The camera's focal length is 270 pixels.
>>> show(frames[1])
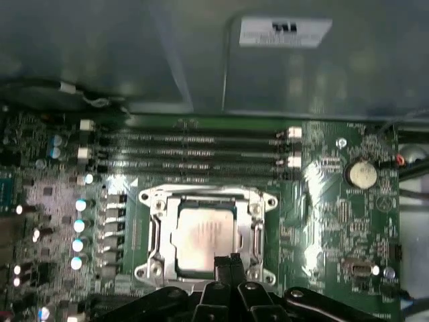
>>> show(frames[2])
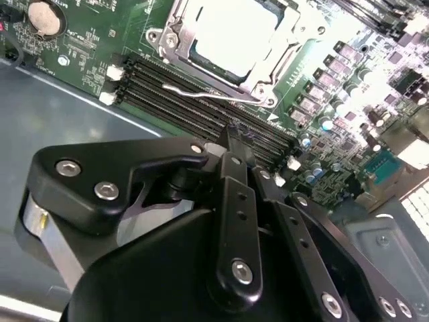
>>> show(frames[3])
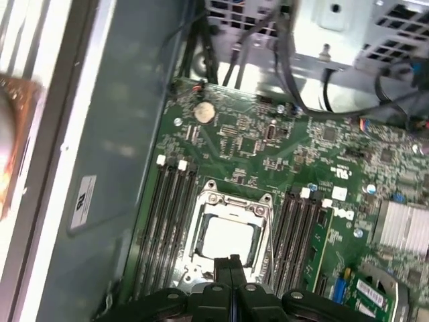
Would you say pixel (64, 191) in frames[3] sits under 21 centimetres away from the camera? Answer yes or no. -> Yes.
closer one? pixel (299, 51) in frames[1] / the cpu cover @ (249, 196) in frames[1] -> That would be pixel (299, 51) in frames[1].
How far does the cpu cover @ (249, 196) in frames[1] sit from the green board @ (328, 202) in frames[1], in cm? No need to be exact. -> Around 6 centimetres, point to point.
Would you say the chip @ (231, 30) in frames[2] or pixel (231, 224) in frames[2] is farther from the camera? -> The chip @ (231, 30) in frames[2] is farther.
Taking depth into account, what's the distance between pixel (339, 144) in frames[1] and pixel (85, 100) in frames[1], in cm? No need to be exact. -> That's roughly 19 centimetres.
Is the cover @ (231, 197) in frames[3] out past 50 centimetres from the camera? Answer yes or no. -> No.
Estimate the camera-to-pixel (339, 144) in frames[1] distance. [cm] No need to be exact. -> Roughly 20 centimetres.
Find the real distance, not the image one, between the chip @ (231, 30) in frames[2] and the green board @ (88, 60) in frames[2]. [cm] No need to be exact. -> Just about 10 centimetres.
